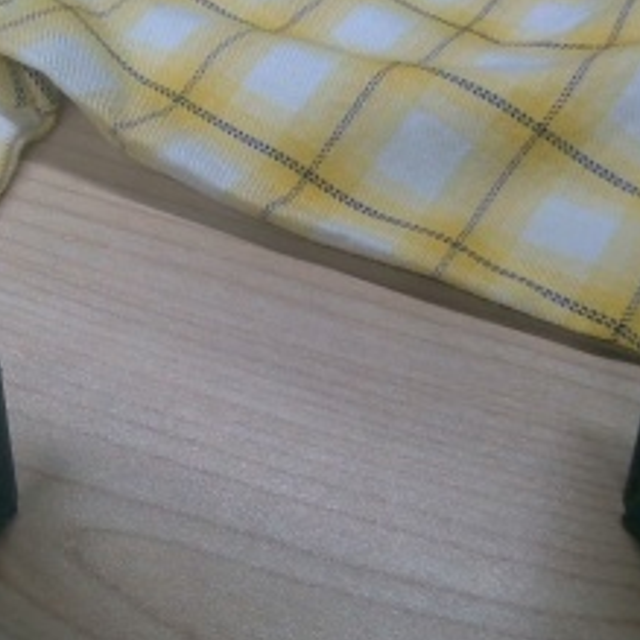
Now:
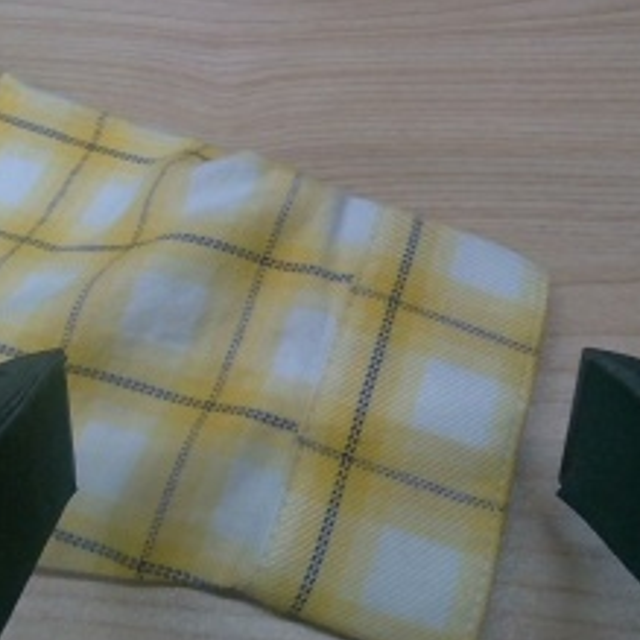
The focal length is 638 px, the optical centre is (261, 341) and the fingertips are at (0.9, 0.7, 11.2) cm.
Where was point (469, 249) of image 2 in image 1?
out of view
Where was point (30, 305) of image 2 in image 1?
[516, 69]
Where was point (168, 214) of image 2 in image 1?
out of view
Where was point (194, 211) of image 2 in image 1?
out of view
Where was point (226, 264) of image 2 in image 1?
out of view
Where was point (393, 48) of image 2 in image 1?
out of view
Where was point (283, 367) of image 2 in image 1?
out of view
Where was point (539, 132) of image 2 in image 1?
out of view
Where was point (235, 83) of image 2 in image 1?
out of view
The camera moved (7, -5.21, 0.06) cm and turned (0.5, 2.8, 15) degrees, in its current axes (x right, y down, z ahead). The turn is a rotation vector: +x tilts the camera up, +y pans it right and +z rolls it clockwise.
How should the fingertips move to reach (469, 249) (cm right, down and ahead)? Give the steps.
In image 1: out of view, so can't triangulate
Depth ≈ 12.2 cm
Right of the camera = (x − centre x) × depth ÷ focal length = (469 − 261) × 12.2 ÷ 638 = 4.0 cm
Down from the camera = (y − centre y) × depth ÷ focal length = (249 − 341) × 12.2 ÷ 638 = -1.8 cm
Offset = (right, down, depth) − fingertips = (4.0, -1.8, 12.2) − (0.9, 0.7, 11.2) = (3.1, -2.5, 1.0) cm
Between the fingers? no
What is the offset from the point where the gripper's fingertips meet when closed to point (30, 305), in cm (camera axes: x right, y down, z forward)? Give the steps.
In image 1: (516, 69)
Lens distortion: small
With the camera's turn undone = (516, 69) rotated by (-0.5, -2.8, -15) degrees = (404, 28)
Parallax in x = 404 − 30 = 374 px
Pixels from centre = 404 − 261 = 143 px
Depth = (focal length × move right − pixels from centre × move ahead) ÷ parallax = (638 × 7 − 143 × 0.06) ÷ 374 = (4466 − 8.58) ÷ 374 = 4457.42 ÷ 374 = 11.9 cm
Right of the camera = (x − centre x) × depth ÷ focal length = (30 − 261) × 11.9 ÷ 638 = -4.3 cm
Down from the camera = (y − centre y) × depth ÷ focal length = (305 − 341) × 11.9 ÷ 638 = -0.7 cm
Offset = (right, down, depth) − fingertips = (-4.3, -0.7, 11.9) − (0.9, 0.7, 11.2) = (-5.2, -1.4, 0.7) cm
Between the fingers? no
